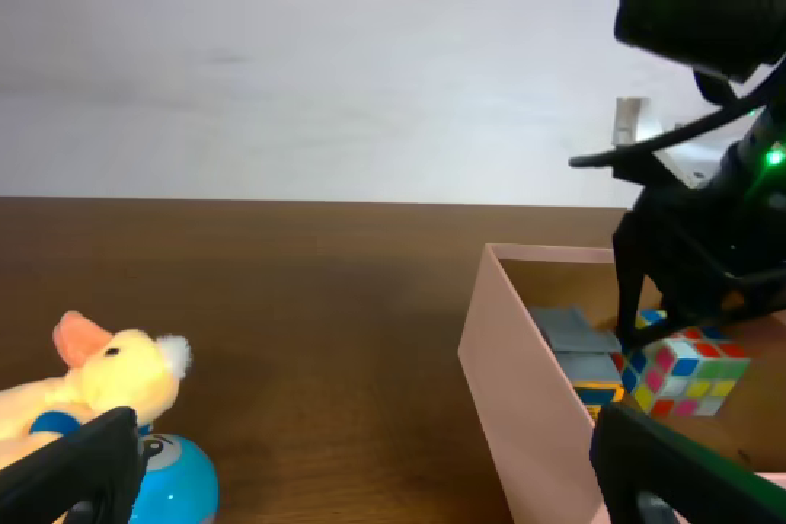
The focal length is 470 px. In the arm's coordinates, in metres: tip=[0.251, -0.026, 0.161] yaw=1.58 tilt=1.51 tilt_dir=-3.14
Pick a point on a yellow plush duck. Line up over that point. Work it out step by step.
Yellow plush duck: at (127, 371)
Going straight down, the gripper lands: below the picture
Offset right in the picture ≈ -0.114 m
Offset up in the picture ≈ 0.113 m
Picture right, in the arm's axes = (cos(yaw), sin(yaw)) = (cos(1.58), sin(1.58)) = (-0.009, 1.000)
Picture up, in the arm's axes = (-sin(yaw), cos(yaw)) = (-1.000, -0.009)
Move = offset right · picture right + offset up · picture up = -0.114 · (-0.009, 1.000) + 0.113 · (-1.000, -0.009) = (-0.112, -0.115) m
Target = tip + move = (0.251, -0.026) + (-0.112, -0.115) = (0.139, -0.141) m
Distance to move = √((-0.112)² + (-0.115)²) = 0.161 m
Already lined up (within 0.02 m)? 0.161 ≥ 0.02, so no
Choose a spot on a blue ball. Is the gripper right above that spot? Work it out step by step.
Blue ball: at (178, 494)
Going straight down, the gripper lands: below the picture
Offset right in the picture ≈ -0.073 m
Offset up in the picture ≈ 0.065 m
Picture right, in the arm's axes = (cos(yaw), sin(yaw)) = (cos(1.58), sin(1.58)) = (-0.009, 1.000)
Picture up, in the arm's axes = (-sin(yaw), cos(yaw)) = (-1.000, -0.009)
Move = offset right · picture right + offset up · picture up = -0.073 · (-0.009, 1.000) + 0.065 · (-1.000, -0.009) = (-0.064, -0.074) m
Target = tip + move = (0.251, -0.026) + (-0.064, -0.074) = (0.187, -0.100) m
Distance to move = √((-0.064)² + (-0.074)²) = 0.098 m
Lined up (within 0.02 m)? 0.098 ≥ 0.02, so no
